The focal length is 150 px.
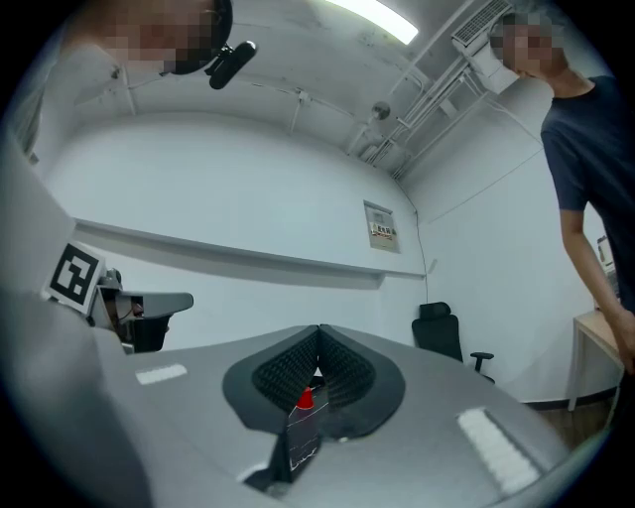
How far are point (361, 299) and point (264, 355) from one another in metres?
1.284

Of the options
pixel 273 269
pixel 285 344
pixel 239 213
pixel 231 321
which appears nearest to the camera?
pixel 285 344

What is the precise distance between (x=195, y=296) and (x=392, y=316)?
1.510m

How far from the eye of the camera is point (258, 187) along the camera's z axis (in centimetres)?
104.1

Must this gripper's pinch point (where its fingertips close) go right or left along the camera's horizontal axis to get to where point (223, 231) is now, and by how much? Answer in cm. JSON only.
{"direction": "left", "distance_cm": 58.7}

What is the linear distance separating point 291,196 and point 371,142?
1.417 metres

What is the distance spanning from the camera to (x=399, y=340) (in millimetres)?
1119

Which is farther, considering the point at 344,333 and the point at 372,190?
the point at 372,190

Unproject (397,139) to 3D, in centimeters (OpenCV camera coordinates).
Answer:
(100.2, -144.2, 152.3)

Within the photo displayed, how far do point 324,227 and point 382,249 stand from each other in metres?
0.641

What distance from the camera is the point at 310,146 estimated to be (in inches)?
58.81

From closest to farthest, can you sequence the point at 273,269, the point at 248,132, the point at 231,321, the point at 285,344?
the point at 285,344
the point at 231,321
the point at 273,269
the point at 248,132

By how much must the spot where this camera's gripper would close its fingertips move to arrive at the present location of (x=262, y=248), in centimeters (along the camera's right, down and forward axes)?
(-34.8, -7.1, 79.0)

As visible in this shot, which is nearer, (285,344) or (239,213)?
(285,344)

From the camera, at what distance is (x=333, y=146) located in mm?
1693

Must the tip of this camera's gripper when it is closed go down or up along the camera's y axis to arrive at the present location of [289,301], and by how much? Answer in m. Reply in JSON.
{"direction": "down", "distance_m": 0.293}

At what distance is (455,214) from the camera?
127.5 centimetres

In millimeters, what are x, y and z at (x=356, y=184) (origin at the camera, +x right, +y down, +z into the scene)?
(411, -744, 1539)

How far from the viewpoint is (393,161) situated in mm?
1833

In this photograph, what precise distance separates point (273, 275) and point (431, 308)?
59.87 inches

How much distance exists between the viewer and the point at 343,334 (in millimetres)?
92

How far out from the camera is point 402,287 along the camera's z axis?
1.331m

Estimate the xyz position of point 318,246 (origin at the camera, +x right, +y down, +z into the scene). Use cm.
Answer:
(-0.2, -3.5, 106.1)

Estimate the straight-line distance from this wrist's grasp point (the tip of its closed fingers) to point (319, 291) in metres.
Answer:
1.041

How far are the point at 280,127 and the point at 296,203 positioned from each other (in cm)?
118.7

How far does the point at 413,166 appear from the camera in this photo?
1.807 meters

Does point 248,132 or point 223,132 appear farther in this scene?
point 248,132
